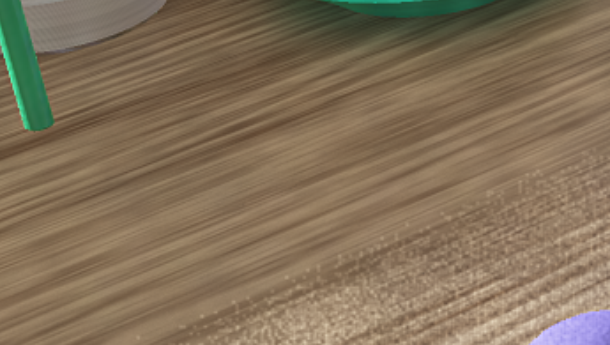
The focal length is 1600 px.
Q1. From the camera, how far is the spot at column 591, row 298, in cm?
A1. ~59 centimetres

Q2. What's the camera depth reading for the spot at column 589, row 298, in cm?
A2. ~59 centimetres

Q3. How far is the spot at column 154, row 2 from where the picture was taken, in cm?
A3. ~90 centimetres

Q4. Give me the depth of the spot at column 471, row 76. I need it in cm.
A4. ~78 centimetres

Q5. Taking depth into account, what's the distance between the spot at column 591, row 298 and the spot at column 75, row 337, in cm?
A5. ~20 centimetres

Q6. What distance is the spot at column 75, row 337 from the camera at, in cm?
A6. ~62 centimetres

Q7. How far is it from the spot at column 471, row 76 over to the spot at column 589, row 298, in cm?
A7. ~21 centimetres

